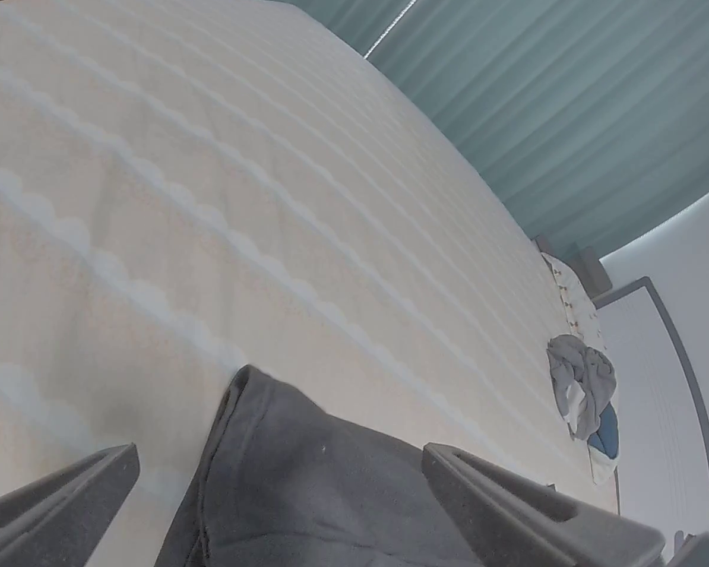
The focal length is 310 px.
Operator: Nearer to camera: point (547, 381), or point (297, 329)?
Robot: Point (297, 329)
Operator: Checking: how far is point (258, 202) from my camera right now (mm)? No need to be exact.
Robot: Approximately 240 mm
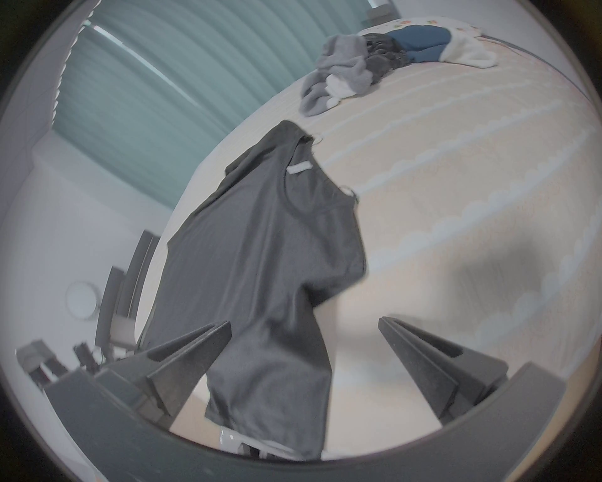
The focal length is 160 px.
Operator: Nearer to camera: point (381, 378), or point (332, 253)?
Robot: Point (381, 378)
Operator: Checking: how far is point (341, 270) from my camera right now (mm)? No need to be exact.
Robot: Approximately 133 mm
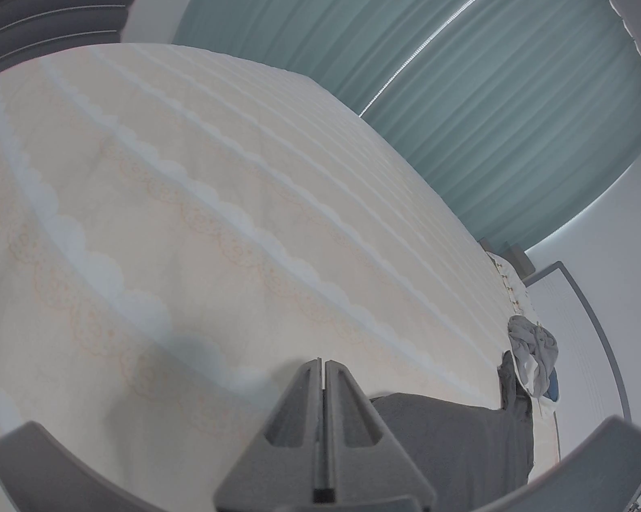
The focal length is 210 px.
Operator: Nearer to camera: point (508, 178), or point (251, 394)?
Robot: Point (251, 394)
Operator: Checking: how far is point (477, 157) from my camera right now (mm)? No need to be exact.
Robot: Approximately 1107 mm
